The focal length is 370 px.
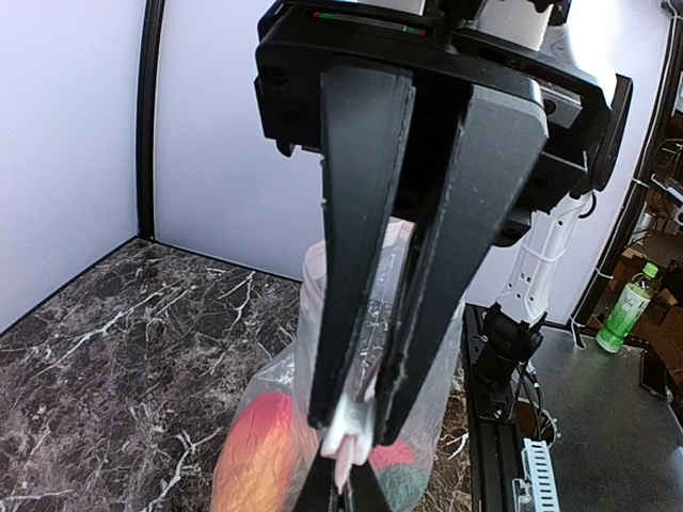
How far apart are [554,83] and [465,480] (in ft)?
1.445

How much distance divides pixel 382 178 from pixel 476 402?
502mm

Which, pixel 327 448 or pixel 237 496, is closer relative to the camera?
pixel 327 448

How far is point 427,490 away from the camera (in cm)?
35.3

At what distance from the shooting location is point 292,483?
197mm

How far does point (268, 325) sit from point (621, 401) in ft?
2.179

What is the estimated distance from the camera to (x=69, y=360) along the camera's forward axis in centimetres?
41.3

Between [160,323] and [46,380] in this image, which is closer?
[46,380]

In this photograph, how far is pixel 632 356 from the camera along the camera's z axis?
0.620 m

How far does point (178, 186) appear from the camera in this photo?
2.451 ft

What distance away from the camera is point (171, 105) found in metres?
0.670

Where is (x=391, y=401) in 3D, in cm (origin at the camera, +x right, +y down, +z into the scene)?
(1.2, 2.8, 6.7)

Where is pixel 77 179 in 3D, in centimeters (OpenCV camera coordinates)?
(-47.2, -14.4, 55.4)

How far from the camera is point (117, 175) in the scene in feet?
2.187

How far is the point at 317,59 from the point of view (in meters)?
0.078

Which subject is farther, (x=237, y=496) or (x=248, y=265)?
(x=248, y=265)

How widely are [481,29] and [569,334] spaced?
0.797 meters

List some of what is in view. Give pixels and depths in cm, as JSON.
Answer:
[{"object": "pepper", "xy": [261, 448], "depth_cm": 21.2}, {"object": "small white slider", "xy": [350, 437], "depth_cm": 7.1}]
